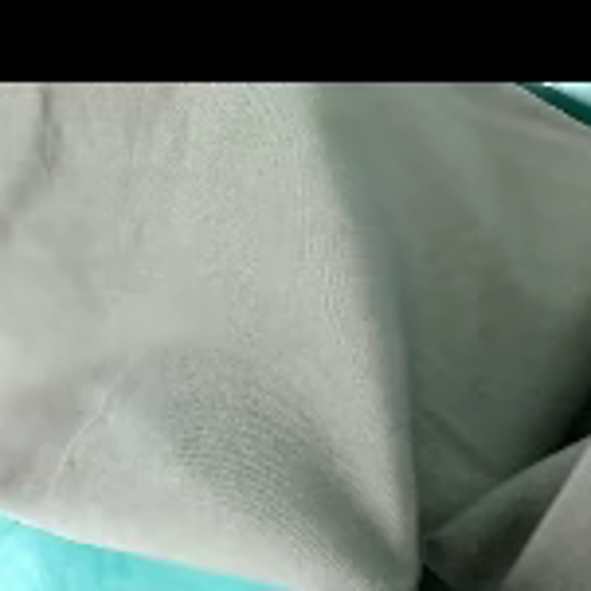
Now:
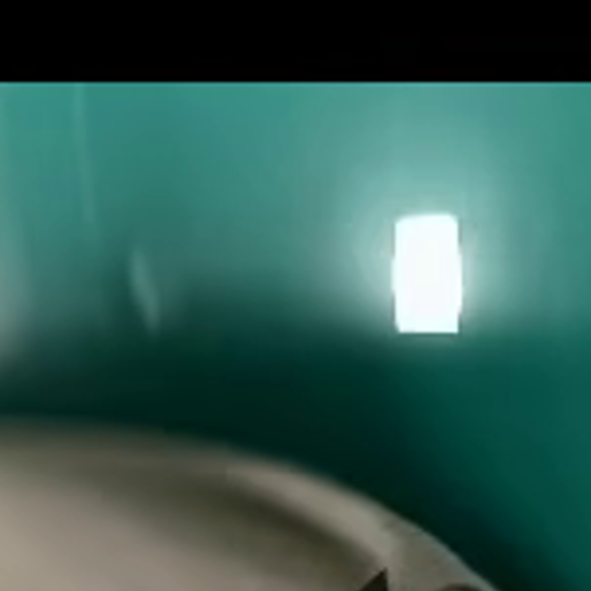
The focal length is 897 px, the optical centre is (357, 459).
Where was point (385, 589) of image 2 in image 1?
on the gripper
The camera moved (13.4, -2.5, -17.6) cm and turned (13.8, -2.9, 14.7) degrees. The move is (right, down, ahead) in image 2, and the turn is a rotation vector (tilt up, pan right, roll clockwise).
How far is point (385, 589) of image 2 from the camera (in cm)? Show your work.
In image 1: it moves with the camera, so can't triangulate
Depth ≈ 15.6 cm
